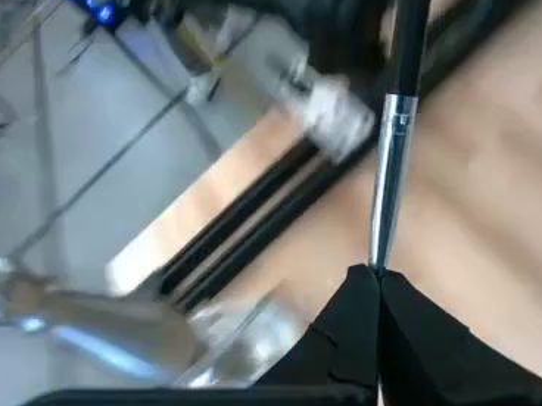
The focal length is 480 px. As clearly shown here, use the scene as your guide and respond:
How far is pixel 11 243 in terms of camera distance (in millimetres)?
3030

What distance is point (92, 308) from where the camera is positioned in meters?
0.306

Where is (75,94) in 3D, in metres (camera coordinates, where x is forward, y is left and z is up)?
(3.722, 1.424, 0.799)

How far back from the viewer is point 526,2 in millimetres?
453

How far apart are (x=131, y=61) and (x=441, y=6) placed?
10.606 feet

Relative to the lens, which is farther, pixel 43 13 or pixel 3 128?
pixel 43 13

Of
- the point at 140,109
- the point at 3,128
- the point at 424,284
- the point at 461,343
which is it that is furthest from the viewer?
the point at 3,128

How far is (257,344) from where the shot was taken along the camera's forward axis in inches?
15.69

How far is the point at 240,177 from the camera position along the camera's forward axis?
59.8 cm

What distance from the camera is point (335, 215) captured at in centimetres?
47.6

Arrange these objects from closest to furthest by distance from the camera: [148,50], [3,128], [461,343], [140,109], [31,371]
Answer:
1. [461,343]
2. [31,371]
3. [140,109]
4. [148,50]
5. [3,128]

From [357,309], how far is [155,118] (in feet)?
9.258

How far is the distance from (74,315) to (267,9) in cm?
29.4

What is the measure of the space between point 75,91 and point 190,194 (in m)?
3.489

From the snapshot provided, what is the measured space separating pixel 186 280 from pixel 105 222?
2.116m

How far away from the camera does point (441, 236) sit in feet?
1.286

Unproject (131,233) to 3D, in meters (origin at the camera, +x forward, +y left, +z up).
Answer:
(2.334, 0.642, -0.143)

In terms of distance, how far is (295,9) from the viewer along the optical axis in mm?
400

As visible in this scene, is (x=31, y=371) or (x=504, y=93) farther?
(x=31, y=371)

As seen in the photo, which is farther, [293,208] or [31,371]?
[31,371]

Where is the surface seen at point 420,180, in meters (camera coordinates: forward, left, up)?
(0.433, -0.140, 0.021)

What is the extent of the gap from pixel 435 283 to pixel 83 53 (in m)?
4.294

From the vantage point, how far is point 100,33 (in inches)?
160.54
